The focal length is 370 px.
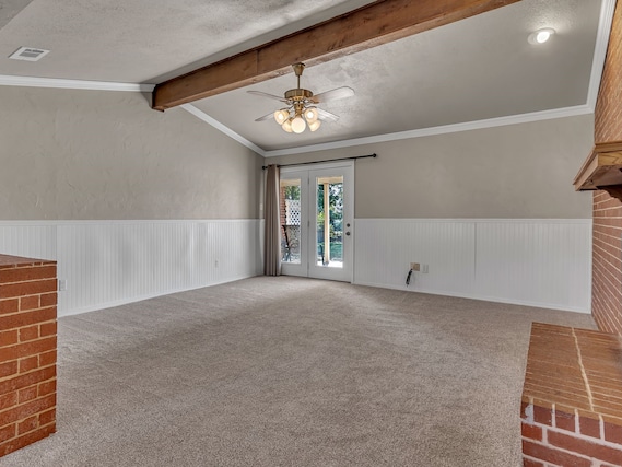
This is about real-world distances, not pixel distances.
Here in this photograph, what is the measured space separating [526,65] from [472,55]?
590mm

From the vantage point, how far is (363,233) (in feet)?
20.3

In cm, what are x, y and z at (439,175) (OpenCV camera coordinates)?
(186, -84, 547)

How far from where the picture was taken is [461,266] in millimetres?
5321

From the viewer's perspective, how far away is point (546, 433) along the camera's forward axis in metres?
1.36

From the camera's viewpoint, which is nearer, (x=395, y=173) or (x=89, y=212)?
(x=89, y=212)

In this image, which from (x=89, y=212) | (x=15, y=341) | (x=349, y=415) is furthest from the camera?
(x=89, y=212)

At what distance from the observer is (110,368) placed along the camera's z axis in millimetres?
2714

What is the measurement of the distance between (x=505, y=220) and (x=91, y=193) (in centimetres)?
527

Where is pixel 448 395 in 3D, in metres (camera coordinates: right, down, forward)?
(0.87, 1.02, 2.39)

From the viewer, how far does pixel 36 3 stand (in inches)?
102

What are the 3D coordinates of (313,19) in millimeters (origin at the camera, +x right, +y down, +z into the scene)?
(16, -1876, 3274)

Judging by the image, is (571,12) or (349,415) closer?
(349,415)

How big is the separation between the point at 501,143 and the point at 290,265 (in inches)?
157

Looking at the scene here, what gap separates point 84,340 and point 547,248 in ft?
17.2

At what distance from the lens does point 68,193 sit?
425 cm

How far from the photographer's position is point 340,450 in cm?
181

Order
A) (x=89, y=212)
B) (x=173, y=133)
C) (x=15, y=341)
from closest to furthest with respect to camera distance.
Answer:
(x=15, y=341) → (x=89, y=212) → (x=173, y=133)

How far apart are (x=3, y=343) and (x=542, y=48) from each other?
460 centimetres

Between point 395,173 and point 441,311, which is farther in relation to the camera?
point 395,173

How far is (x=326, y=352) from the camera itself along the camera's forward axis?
310 centimetres

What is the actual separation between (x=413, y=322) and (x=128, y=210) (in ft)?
12.5

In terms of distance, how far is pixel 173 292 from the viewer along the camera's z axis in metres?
5.40
